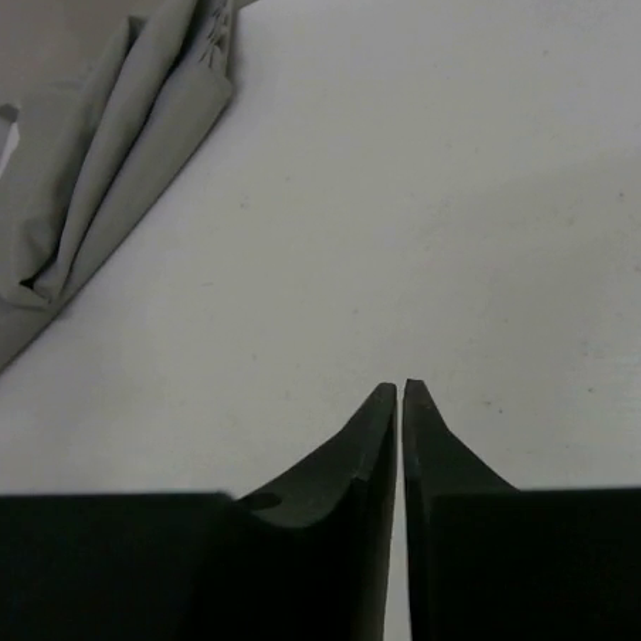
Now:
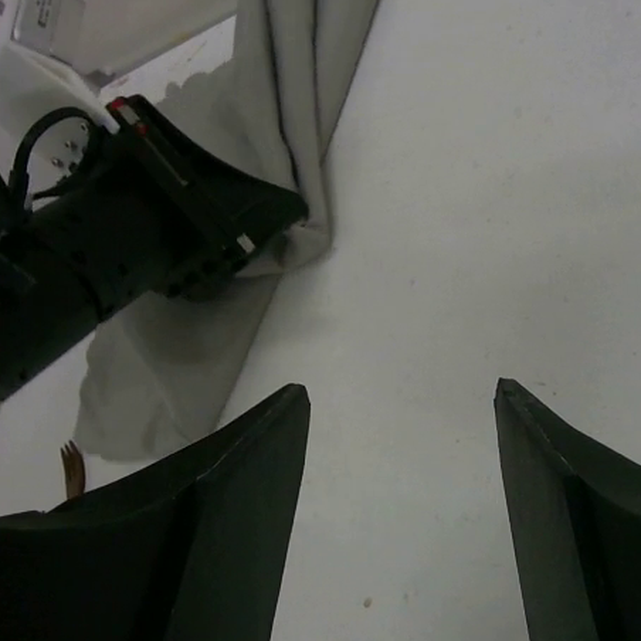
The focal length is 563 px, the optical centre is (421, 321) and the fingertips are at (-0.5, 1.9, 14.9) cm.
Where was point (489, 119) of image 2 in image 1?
[422, 152]
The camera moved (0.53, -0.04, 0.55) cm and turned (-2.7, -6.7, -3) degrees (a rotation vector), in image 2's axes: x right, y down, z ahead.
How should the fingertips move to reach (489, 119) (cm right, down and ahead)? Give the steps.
Match in image 1: (422, 152)
Lens distortion: small
With the camera's turn undone = (422, 152) rotated by (2.7, 6.7, 3) degrees = (498, 123)
Disparity in x = 498 - 489 = 9 px, too small to triangulate
Depth ~ 32.8 cm
Right of the camera = (x - centre x) * depth / focal length = (489 - 421) * 32.8 / 563 = 4.0 cm
Down from the camera = (y - centre y) * depth / focal length = (119 - 321) * 32.8 / 563 = -11.8 cm
From the fingertips = (right, down, depth) - fingertips = (4.0, -11.8, 32.8) - (-0.5, 1.9, 14.9) = (4.5, -13.7, 17.9) cm
Between the fingers? no
